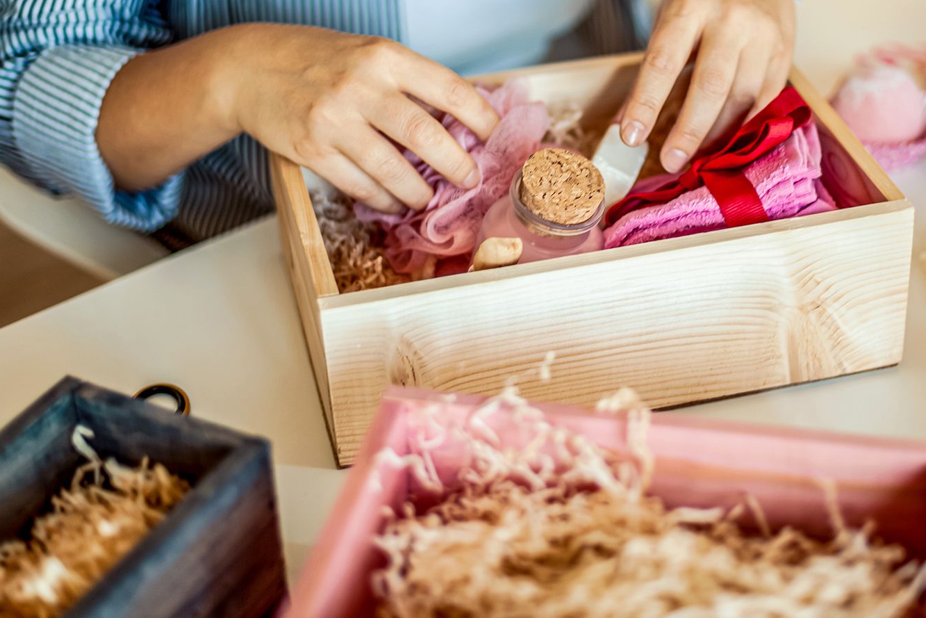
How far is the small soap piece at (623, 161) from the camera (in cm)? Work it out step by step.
Edge pixels: (646, 141), (605, 209)
Actual size ≈ 5.9 cm
Apparent size = √((646 - 605)² + (209 - 141)²) = 79 px
Focal length ≈ 970 px
Depth = focal length · actual size / apparent size = 970 · 5.9 / 79 = 72.4 cm
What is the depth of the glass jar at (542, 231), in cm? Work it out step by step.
Edge pixels: (491, 206), (600, 249)
Actual size ≈ 7.5 cm
Apparent size = √((600 - 491)² + (249 - 206)²) = 117 px
Depth = focal length · actual size / apparent size = 970 · 7.5 / 117 = 62.2 cm
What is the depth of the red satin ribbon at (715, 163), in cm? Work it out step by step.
Edge pixels: (610, 225), (802, 96)
Actual size ≈ 15.8 cm
Apparent size = √((802 - 610)² + (225 - 96)²) = 231 px
Depth = focal length · actual size / apparent size = 970 · 15.8 / 231 = 66.3 cm
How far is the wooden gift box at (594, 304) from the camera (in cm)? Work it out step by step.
Edge pixels: (299, 316), (913, 207)
Actual size ≈ 38.4 cm
Apparent size = √((913 - 299)² + (316 - 207)²) = 624 px
Depth = focal length · actual size / apparent size = 970 · 38.4 / 624 = 59.7 cm
